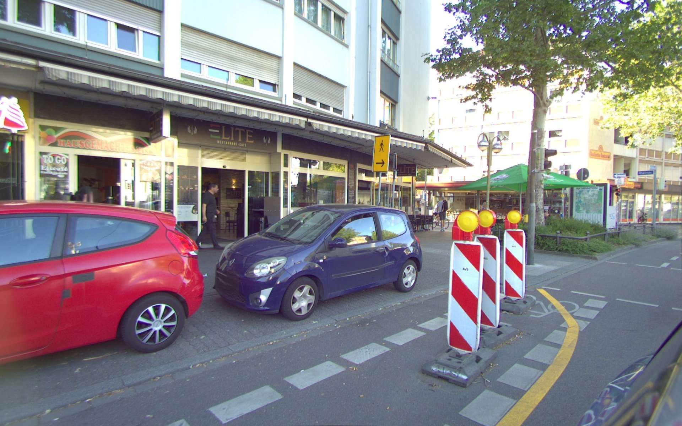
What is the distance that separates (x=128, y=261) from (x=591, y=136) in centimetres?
3525

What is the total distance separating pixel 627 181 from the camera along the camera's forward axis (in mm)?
27584

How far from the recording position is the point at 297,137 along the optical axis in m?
11.7

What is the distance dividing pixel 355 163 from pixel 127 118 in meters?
8.49

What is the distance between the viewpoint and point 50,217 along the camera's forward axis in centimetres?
320

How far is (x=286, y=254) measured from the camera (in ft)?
15.0

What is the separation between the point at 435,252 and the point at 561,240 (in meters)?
4.09

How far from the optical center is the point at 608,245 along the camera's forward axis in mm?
11153

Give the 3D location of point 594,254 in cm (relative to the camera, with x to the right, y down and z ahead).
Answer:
(747, 127, 1024)

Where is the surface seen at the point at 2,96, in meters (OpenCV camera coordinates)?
(-6.52, -2.11, 6.89)

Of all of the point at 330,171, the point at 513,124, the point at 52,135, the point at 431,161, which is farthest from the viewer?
the point at 513,124

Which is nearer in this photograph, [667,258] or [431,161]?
[667,258]

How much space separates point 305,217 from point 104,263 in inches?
113

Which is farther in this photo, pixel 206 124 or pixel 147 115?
pixel 206 124

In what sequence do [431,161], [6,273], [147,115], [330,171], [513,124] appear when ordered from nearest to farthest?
[6,273] < [147,115] < [330,171] < [431,161] < [513,124]

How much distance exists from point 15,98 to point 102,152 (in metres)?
1.71

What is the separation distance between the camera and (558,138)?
3013 centimetres

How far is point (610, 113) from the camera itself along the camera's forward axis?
26824mm

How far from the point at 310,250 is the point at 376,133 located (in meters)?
7.05

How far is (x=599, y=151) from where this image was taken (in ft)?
97.7

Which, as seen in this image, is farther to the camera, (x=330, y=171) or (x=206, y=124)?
(x=330, y=171)

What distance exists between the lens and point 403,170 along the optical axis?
58.0 ft

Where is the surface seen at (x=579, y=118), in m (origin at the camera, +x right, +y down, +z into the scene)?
(20.25, -7.27, 29.32)
